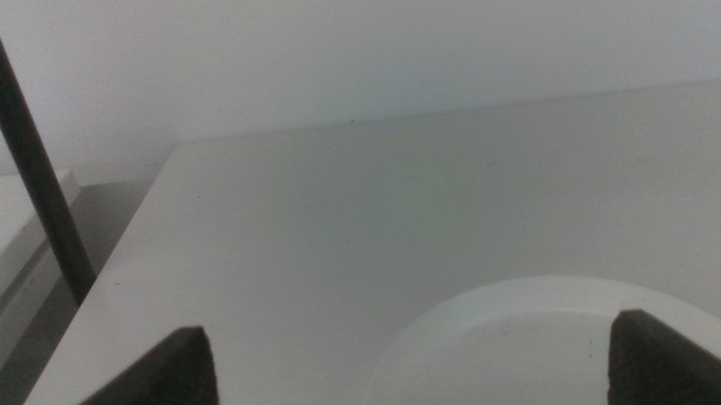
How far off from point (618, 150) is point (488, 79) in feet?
0.52

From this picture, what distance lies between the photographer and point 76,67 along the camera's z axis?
2.118 feet

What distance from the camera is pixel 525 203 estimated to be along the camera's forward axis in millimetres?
473

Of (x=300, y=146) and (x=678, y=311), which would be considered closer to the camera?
(x=678, y=311)

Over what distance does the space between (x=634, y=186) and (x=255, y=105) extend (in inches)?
14.52

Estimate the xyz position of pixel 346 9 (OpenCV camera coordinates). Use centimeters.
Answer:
(-1.3, -18.0, 60.5)

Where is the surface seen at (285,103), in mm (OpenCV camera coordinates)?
(-74, -99, 655)

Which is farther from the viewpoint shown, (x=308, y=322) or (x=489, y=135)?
(x=489, y=135)

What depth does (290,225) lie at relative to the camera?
49.5 cm

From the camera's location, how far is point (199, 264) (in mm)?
465

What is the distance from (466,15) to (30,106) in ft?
1.43

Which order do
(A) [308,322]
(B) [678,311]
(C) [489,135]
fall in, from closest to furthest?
(B) [678,311] < (A) [308,322] < (C) [489,135]

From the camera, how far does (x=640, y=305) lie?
337 millimetres

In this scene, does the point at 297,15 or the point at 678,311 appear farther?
the point at 297,15

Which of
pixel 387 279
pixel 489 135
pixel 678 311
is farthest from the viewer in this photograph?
pixel 489 135

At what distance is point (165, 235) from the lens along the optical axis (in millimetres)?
509

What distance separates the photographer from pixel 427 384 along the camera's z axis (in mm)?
324

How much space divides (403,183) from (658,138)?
0.22 metres

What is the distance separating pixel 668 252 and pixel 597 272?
0.05 m

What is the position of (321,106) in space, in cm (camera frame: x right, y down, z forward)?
(-3.9, -9.7, 65.5)

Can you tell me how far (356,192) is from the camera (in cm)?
52.9

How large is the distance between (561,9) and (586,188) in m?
0.20

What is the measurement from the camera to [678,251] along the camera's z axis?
0.40 meters
